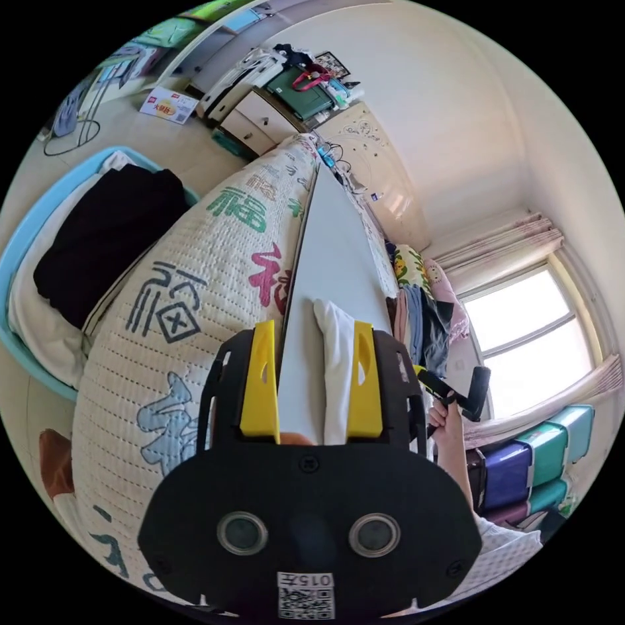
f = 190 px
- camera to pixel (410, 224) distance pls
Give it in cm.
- 205.2 cm
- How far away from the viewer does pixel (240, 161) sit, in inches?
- 43.8 in
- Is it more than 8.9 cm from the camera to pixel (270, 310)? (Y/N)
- Y
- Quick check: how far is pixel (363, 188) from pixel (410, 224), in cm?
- 108.9 cm
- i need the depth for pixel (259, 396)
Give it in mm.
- 71 mm
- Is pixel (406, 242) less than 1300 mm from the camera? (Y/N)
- N
